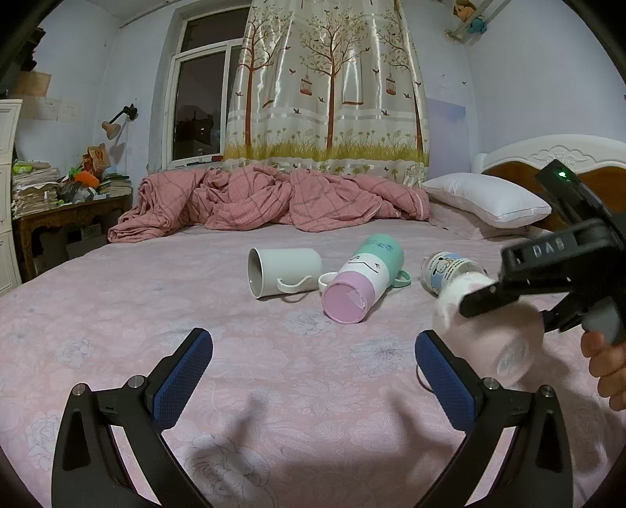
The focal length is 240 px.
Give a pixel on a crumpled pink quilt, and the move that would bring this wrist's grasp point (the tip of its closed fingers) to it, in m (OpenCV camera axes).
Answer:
(266, 199), offset (-0.192, -0.298, 0.869)

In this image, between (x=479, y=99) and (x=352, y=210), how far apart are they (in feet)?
4.463

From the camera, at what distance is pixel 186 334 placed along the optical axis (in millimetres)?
262

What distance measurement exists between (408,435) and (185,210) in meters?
1.140

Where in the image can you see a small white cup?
(328, 280)

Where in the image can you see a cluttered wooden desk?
[67, 211]

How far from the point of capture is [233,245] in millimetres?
715

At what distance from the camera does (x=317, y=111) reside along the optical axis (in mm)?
1214

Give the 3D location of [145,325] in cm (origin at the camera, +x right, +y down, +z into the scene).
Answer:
(-23.3, 9.1, 27.0)

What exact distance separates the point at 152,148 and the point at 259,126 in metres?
0.829

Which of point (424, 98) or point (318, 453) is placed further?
point (424, 98)

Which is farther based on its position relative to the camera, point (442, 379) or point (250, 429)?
point (250, 429)

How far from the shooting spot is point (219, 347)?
245mm

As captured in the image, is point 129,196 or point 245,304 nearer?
point 245,304

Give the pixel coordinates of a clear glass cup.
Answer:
(450,274)

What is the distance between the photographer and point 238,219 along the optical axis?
940 millimetres

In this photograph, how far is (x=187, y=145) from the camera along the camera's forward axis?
4.674 feet

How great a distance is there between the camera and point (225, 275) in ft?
1.571

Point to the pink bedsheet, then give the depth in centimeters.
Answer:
(274, 391), 18.7 centimeters

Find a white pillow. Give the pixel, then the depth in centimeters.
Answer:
(489, 197), 73.0 centimeters

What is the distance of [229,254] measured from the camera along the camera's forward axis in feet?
2.043

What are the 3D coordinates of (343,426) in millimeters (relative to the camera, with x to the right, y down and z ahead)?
(24, 124, 147)

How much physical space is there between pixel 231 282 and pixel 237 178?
75.2 centimetres
